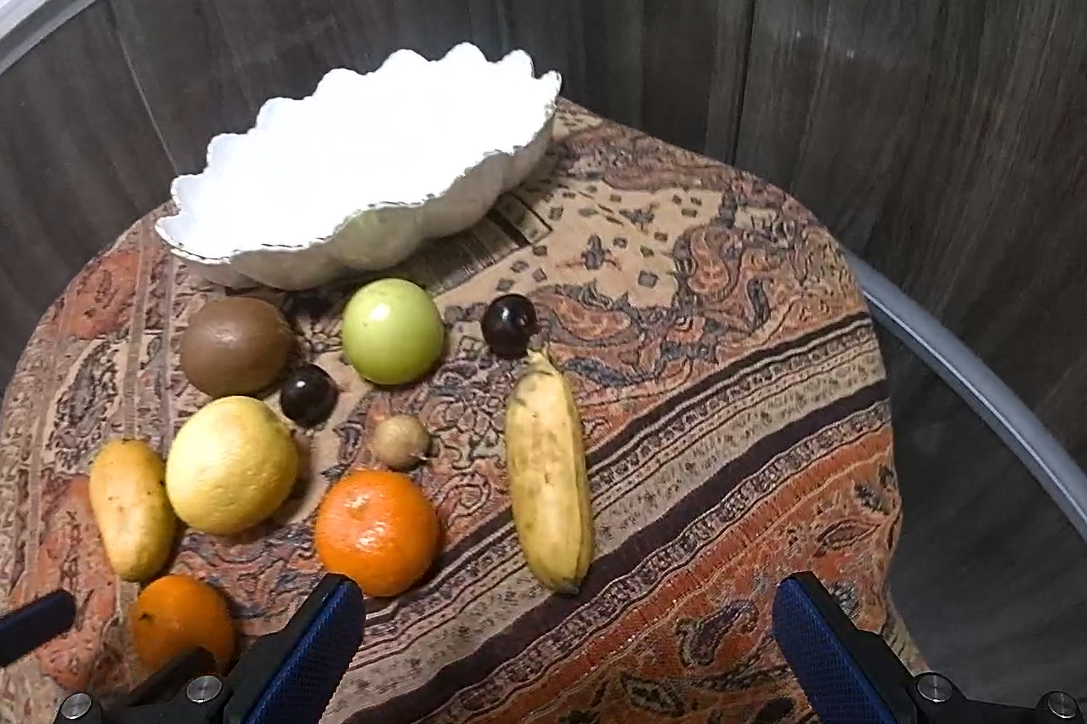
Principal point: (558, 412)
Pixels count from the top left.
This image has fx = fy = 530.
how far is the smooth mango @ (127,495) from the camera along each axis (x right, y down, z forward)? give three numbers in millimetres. (-203, 32, 178)
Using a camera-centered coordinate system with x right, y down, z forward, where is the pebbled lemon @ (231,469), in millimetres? (-127, 16, 169)
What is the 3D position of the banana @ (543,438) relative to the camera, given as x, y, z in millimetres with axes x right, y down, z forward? (-9, 4, 192)
